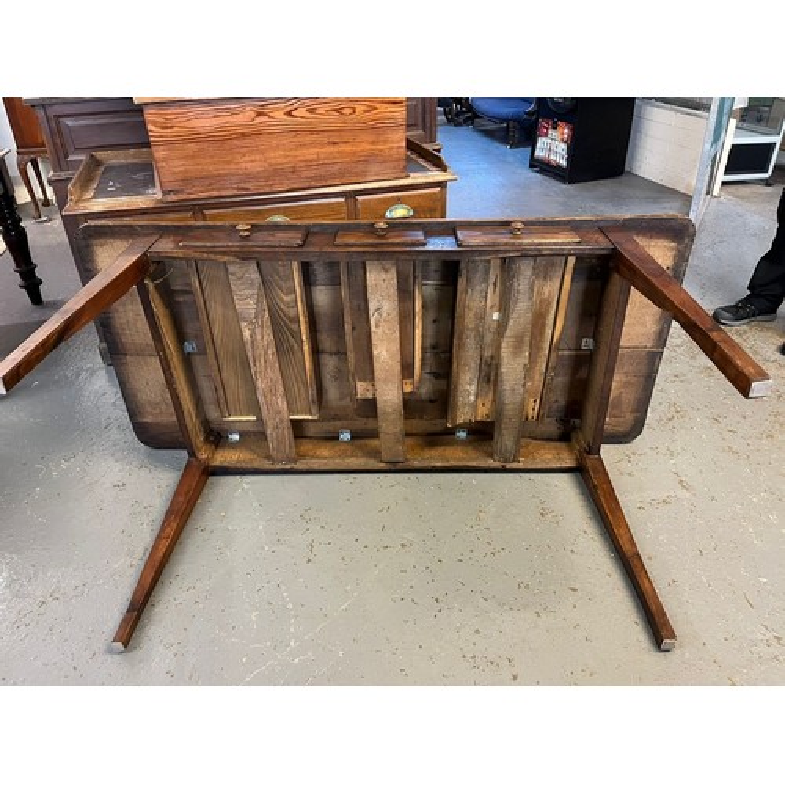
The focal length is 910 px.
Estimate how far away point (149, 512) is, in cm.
236.9
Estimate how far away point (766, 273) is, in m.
3.159
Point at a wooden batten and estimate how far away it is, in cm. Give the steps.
Position in the image: (512, 358)
Edges: (504, 462), (520, 259)
Span in pixels = sqrt((520 - 504)**2 + (462 - 259)**2) = 204 px
Physical span ~ 49.4 cm
Depth = focal length * physical span / span in pixels = 910 * 49.4 / 204 = 220.4 cm
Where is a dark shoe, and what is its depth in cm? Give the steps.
Position in the image: (741, 314)
Edges: (711, 314), (776, 313)
Span in pixels = sqrt((776 - 711)**2 + (314 - 313)**2) = 65 px
Physical span ~ 22.5 cm
Depth = focal length * physical span / span in pixels = 910 * 22.5 / 65 = 315.0 cm
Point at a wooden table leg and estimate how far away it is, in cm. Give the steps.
Position in the image: (627, 547)
Edges: (580, 449), (671, 649)
Span in pixels = sqrt((671 - 580)**2 + (649 - 449)**2) = 220 px
Physical span ~ 53.3 cm
Depth = focal length * physical span / span in pixels = 910 * 53.3 / 220 = 220.5 cm
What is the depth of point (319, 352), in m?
2.321
